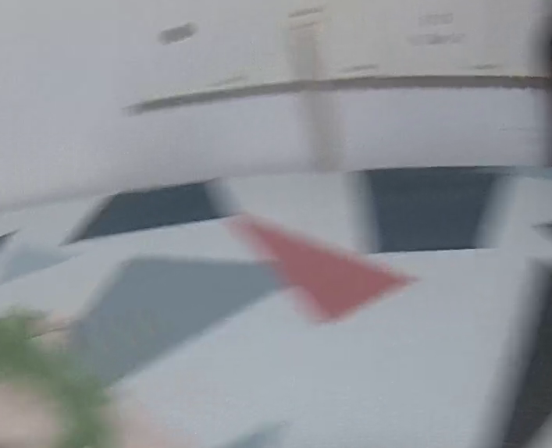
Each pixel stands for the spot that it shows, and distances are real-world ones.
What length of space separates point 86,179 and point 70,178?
14mm

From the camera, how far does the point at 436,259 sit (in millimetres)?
299

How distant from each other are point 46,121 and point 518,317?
36.2 cm

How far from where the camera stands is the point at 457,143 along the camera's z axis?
418 mm

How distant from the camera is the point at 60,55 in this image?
1.336ft

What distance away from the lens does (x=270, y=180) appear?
41.7 cm

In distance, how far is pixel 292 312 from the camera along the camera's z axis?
0.274 m

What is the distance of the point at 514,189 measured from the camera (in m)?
0.368

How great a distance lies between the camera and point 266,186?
41.0cm

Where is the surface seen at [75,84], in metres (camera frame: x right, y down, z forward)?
(-0.150, -0.111, 0.417)

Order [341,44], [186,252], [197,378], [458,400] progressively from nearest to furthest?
[458,400], [197,378], [186,252], [341,44]

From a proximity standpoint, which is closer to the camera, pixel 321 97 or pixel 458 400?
pixel 458 400

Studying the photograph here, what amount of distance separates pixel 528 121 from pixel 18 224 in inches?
15.43

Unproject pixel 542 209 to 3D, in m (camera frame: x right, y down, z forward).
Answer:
(0.163, -0.015, 0.338)

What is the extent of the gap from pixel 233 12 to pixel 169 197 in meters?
0.139

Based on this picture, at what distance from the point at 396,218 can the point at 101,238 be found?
18.9 centimetres

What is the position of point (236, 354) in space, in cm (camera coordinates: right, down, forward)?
(-1.8, 5.7, 25.2)

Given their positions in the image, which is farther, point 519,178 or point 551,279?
point 519,178

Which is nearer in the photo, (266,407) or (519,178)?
(266,407)

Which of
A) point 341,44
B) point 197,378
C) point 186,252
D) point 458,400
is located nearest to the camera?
point 458,400

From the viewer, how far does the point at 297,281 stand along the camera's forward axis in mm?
296

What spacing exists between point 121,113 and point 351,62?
0.170 meters

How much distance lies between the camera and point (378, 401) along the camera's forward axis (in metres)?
0.214
